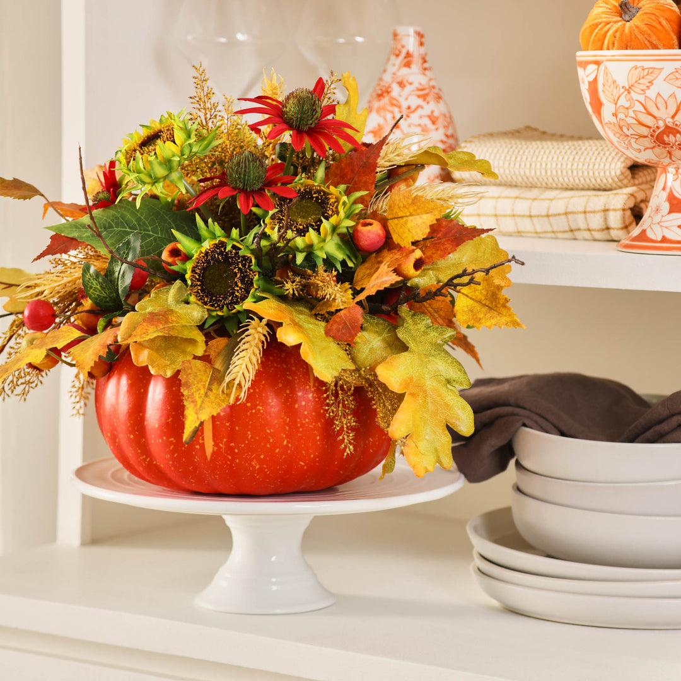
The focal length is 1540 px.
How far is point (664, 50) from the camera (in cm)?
112.2
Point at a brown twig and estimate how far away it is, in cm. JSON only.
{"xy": [442, 288], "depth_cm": 109.8}
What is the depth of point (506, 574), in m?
1.221
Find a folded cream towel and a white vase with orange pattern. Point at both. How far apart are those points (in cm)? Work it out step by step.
Folded cream towel: pixel (550, 160), depth ≈ 129.8 cm
White vase with orange pattern: pixel (410, 96), depth ≈ 136.6 cm
Offset in the image plane ≈ 13.1 cm
Depth offset = 136.6 − 129.8 = 6.8 cm
Total distance = √(offset in the image plane² + depth offset²) = √(13.1² + 6.8²) = 14.8 cm
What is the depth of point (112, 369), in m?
1.149
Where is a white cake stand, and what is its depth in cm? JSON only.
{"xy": [269, 528], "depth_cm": 118.8}
